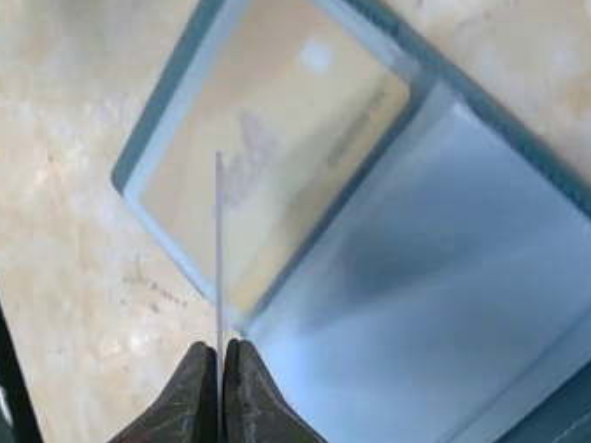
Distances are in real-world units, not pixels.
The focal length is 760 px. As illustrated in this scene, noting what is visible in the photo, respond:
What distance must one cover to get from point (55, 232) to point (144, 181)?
0.232ft

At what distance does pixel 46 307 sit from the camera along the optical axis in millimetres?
302

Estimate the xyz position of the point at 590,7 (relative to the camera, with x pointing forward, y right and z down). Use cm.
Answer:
(17.2, 6.4, -4.7)

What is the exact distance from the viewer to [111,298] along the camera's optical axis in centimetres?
27.7

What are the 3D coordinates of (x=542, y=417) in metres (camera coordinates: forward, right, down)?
(0.178, 0.057, 0.046)

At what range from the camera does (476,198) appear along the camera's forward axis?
0.182 meters

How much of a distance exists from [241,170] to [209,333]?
0.060 m

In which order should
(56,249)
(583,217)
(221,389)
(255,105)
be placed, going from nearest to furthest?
(221,389)
(583,217)
(255,105)
(56,249)

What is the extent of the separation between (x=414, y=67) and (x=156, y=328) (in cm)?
13.2

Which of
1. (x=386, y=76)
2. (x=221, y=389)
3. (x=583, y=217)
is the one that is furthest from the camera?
(x=386, y=76)

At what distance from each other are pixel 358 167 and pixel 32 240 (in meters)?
0.163

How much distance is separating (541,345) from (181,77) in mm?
129

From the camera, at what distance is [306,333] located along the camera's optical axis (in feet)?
0.703

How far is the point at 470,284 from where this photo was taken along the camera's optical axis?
0.184 m

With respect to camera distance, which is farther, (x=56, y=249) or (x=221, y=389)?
(x=56, y=249)

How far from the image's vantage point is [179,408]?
0.103 metres

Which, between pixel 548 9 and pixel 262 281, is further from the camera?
pixel 262 281

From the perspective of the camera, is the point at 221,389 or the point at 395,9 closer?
the point at 221,389

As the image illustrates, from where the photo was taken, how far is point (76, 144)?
0.281m

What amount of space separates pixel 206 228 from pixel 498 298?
9.2 cm

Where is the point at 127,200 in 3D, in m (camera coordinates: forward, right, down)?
(0.249, -0.056, -0.007)

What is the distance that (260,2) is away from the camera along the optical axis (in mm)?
209

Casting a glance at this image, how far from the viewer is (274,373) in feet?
0.728
